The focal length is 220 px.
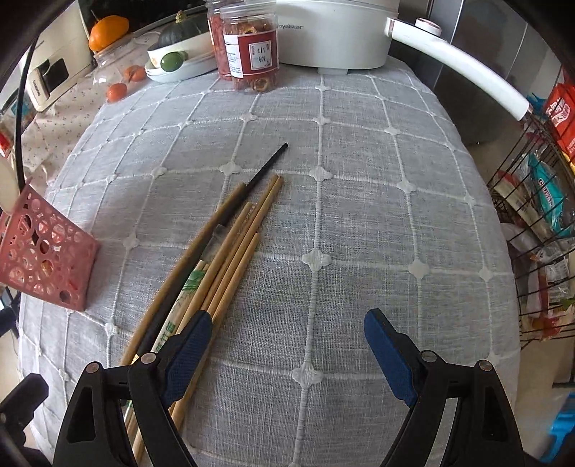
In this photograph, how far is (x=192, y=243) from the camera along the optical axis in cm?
13.9

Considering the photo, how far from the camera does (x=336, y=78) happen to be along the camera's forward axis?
0.712 ft

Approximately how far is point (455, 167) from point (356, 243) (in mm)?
147

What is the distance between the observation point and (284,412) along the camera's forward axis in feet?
0.34

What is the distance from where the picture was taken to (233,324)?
0.12m

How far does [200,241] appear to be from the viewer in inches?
5.48

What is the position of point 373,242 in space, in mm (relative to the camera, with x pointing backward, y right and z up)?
(-141, 57, 7)

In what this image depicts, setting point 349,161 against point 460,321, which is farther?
point 349,161

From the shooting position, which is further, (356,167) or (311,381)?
(356,167)

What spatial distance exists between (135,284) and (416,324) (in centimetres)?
19.6

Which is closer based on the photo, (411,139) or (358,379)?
(358,379)

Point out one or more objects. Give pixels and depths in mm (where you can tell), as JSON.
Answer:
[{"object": "white electric pot", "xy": [334, 32]}, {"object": "chopsticks", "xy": [230, 259], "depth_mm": 135}, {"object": "long handle", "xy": [463, 68]}]

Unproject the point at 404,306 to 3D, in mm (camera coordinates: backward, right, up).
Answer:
(-124, 73, -34)

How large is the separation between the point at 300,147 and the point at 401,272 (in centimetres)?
12.7

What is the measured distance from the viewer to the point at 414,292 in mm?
127

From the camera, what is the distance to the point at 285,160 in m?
0.17

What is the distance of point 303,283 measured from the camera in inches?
5.20
